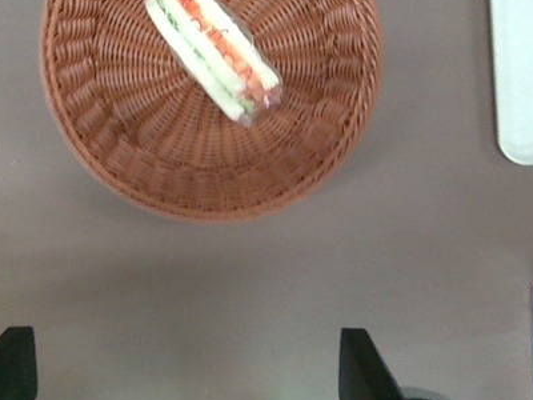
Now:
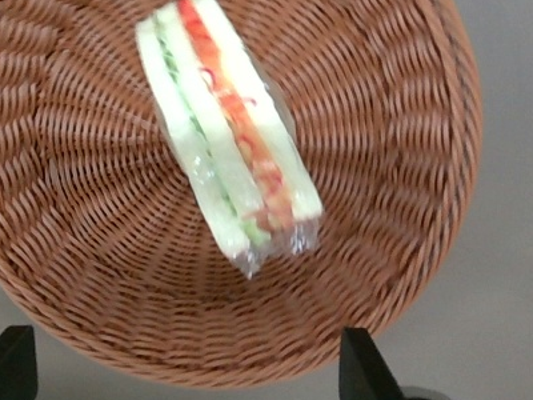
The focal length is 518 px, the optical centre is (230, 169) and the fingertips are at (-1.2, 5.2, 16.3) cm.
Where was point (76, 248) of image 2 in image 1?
[145, 156]
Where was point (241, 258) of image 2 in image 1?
[241, 118]
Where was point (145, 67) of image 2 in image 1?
[157, 26]
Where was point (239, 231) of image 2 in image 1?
[236, 104]
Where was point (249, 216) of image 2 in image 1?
[239, 95]
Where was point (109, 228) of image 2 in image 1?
[162, 138]
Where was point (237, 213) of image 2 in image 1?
[232, 95]
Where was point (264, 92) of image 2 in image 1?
[231, 22]
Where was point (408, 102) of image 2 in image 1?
[329, 1]
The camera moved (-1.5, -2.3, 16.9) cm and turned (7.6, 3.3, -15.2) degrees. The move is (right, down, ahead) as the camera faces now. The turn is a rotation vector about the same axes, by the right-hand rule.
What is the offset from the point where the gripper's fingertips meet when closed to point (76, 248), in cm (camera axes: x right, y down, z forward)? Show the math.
Same point in image 1: (145, 156)
Lens distortion: small
Without the rotation = (145, 156) rotated by (-7.6, -3.3, 15.2) degrees = (111, 198)
Disparity in y = 198 - 248 = -50 px
Pixels from centre = 198 - 169 = 29 px
Depth = (focal length * move down - pixels from centre * move ahead) / disparity = (518 * (-2.3) - 29 * 16.9) / (-50) = (-1191.4 - 490.1) / (-50) = -1681.5 / (-50) = 33.6 cm
Right of the camera = (x - centre x) * depth / focal length = (76 - 230) * 33.6 / 518 = -10.0 cm
Down from the camera = (y - centre y) * depth / focal length = (248 - 169) * 33.6 / 518 = 5.1 cm
From the fingertips = (right, down, depth) - fingertips = (-10.0, 5.1, 33.6) - (-1.2, 5.2, 16.3) = (-8.8, -0.1, 17.3) cm
Between the fingers? no
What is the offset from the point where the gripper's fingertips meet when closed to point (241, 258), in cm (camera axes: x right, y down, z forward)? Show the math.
Same point in image 1: (241, 118)
Lens distortion: small
Without the rotation = (241, 118) rotated by (-7.6, -3.3, 15.2) degrees = (215, 187)
Disparity in y = 187 - 258 = -71 px
Pixels from centre = 187 - 169 = 18 px
Depth = (focal length * move down - pixels from centre * move ahead) / disparity = (518 * (-2.3) - 18 * 16.9) / (-71) = (-1191.4 - 304.2) / (-71) = -1495.6 / (-71) = 21.1 cm
Right of the camera = (x - centre x) * depth / focal length = (241 - 230) * 21.1 / 518 = 0.4 cm
Down from the camera = (y - centre y) * depth / focal length = (258 - 169) * 21.1 / 518 = 3.6 cm
From the fingertips = (right, down, depth) - fingertips = (0.4, 3.6, 21.1) - (-1.2, 5.2, 16.3) = (1.6, -1.6, 4.8) cm
Between the fingers? no
